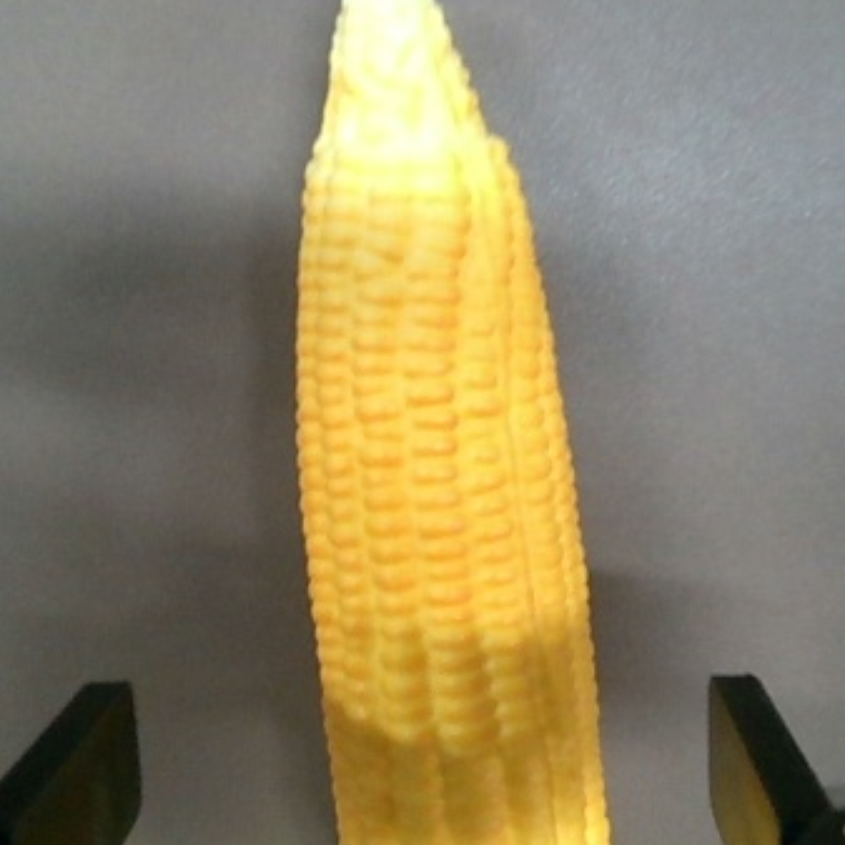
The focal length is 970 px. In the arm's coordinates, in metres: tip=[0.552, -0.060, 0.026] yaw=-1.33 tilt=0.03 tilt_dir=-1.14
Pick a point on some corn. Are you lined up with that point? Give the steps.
Corn: pixel (435, 462)
Where the gripper would land: (426, 693)
Gap right in the image ≈ 0.002 m
Gap up in the image ≈ 0.043 m
Image right, in the arm's axes = (cos(yaw), sin(yaw)) = (cos(-1.33), sin(-1.33)) = (0.238, -0.971)
Image up, in the arm's axes = (-sin(yaw), cos(yaw)) = (0.971, 0.238)
Move = gap right × image right + gap up × image up = 0.002 × (0.238, -0.971) + 0.043 × (0.971, 0.238) = (0.042, 0.008) m
New position = tip + move = (0.552, -0.060) + (0.042, 0.008) = (0.594, -0.052) m
Distance to move = √(0.042² + 0.008²) = 0.043 m
Lined up (within 0.02 m)? 0.043 ≥ 0.02, so no
